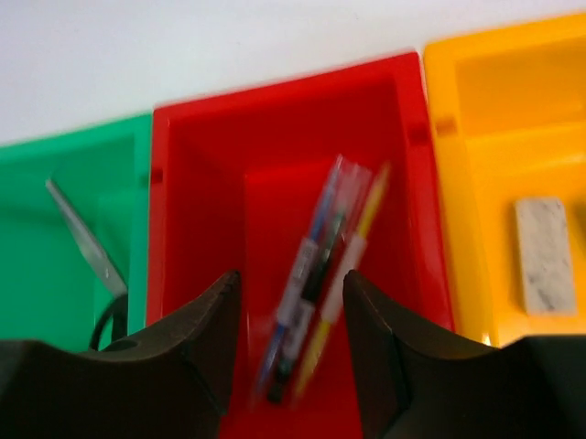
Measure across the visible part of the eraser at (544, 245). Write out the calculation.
Real size: about 5.3 cm
Endpoints: (540, 198), (550, 314)
Apparent size = sqrt((550 - 540)^2 + (314 - 198)^2) = 116 px
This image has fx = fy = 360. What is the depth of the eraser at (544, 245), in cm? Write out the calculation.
Depth = focal length * real size / apparent size = 360 * 5.3 / 116 = 16.4 cm
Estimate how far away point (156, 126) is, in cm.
16.2
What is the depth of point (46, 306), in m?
0.225
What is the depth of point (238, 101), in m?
0.150
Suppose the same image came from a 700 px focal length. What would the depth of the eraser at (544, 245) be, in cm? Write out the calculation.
Depth = focal length * real size / apparent size = 700 * 5.3 / 116 = 32.0 cm
